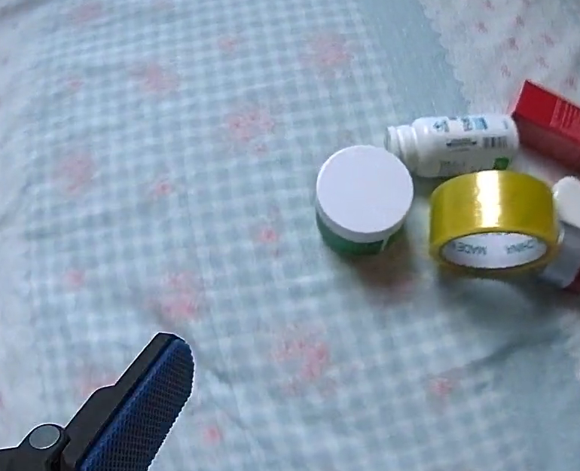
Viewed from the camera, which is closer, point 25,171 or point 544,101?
point 544,101

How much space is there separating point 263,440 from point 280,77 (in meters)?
0.345

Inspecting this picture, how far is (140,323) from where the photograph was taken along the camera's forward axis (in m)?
0.383

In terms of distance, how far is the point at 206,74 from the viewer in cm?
47.6

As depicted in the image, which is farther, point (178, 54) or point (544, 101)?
point (178, 54)

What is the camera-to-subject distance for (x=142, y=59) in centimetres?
49.3

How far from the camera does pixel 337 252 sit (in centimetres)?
38.9

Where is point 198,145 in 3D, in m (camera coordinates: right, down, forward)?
(-0.091, -0.086, 0.443)

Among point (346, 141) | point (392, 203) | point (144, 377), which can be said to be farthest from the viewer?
point (346, 141)

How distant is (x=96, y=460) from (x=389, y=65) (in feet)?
1.532

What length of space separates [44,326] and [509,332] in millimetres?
417

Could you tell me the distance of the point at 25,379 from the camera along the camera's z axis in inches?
14.62

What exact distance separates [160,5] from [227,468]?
0.517 metres

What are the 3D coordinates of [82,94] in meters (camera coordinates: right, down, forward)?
(-0.247, -0.156, 0.484)

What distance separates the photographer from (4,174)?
45.6cm

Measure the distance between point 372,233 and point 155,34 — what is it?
0.371 metres

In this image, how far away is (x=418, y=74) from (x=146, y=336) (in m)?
0.369

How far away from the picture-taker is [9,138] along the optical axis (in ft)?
1.557

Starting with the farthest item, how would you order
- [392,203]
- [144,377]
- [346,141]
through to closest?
[346,141]
[392,203]
[144,377]

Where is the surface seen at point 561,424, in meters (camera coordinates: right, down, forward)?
(0.216, 0.162, 0.314)

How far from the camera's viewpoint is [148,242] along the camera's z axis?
1.345 feet

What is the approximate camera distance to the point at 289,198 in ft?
1.359

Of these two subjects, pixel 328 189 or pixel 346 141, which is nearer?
pixel 328 189
